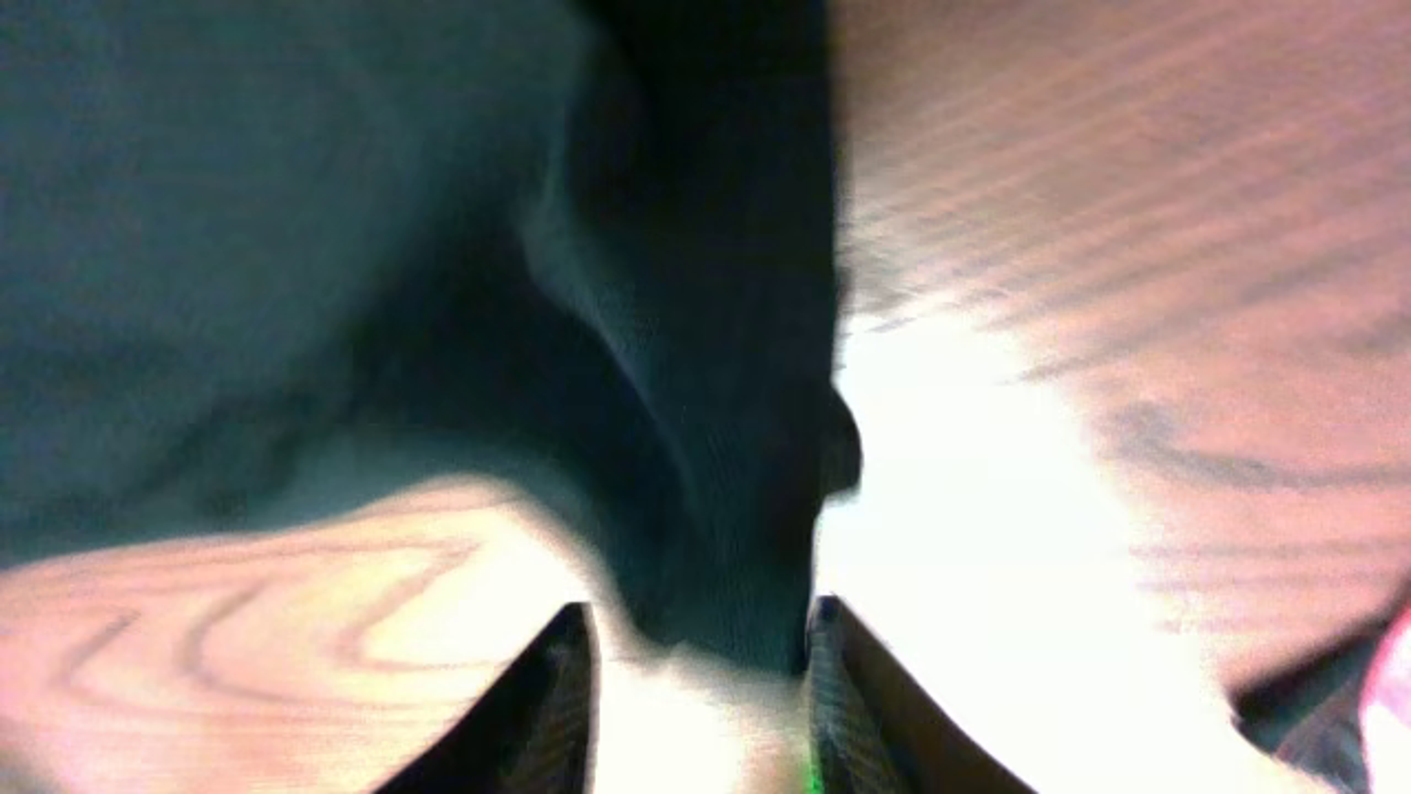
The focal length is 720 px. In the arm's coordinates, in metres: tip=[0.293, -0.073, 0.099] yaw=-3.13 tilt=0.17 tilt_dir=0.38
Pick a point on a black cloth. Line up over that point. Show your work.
Black cloth: at (686, 442)
Where the gripper would land: (764, 343)
Offset right in the image ≈ -0.018 m
Offset up in the image ≈ -0.026 m
Image right, in the arm's axes = (cos(yaw), sin(yaw)) = (cos(-3.13), sin(-3.13)) = (-1.000, -0.012)
Image up, in the arm's axes = (-sin(yaw), cos(yaw)) = (0.012, -1.000)
Move = offset right × image right + offset up × image up = -0.018 × (-1.000, -0.012) + (-0.026) × (0.012, -1.000) = (0.018, 0.026) m
Goal = tip + move = (0.293, -0.073) + (0.018, 0.026) = (0.311, -0.047) m
Distance to move = √(0.018² + 0.026²) = 0.032 m
Lined up before moving (within 0.02 m)? 0.032 ≥ 0.02, so no
